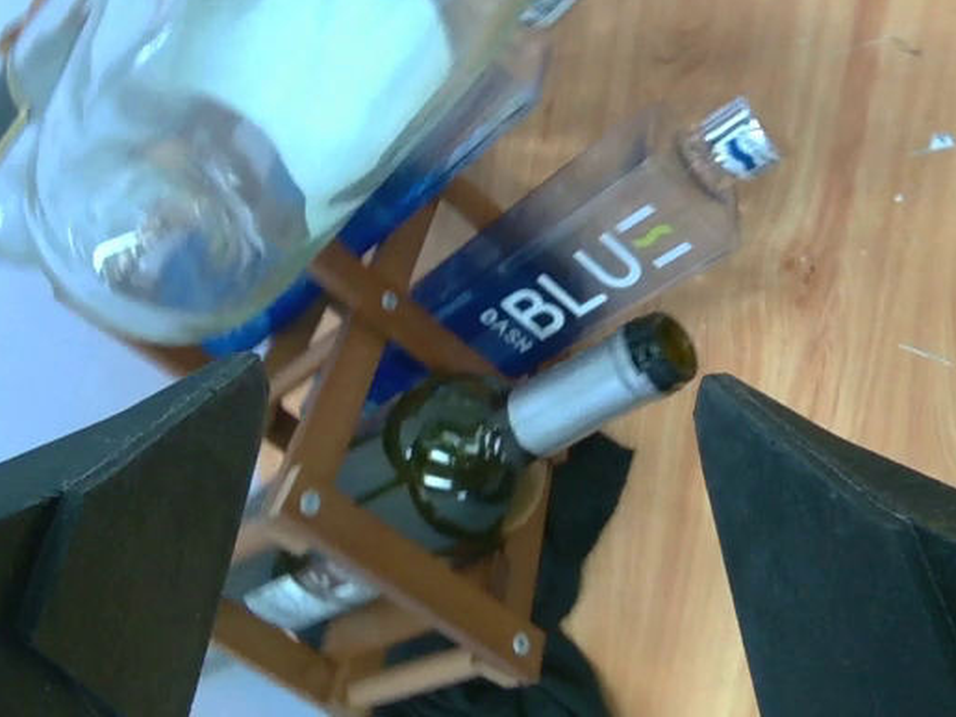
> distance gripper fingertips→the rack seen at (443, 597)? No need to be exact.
18 cm.
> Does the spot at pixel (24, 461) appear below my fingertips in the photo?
Yes.
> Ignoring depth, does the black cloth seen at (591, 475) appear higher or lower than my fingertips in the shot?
Lower.
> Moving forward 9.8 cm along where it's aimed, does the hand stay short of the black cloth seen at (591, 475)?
Yes.
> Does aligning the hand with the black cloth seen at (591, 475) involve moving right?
Yes.
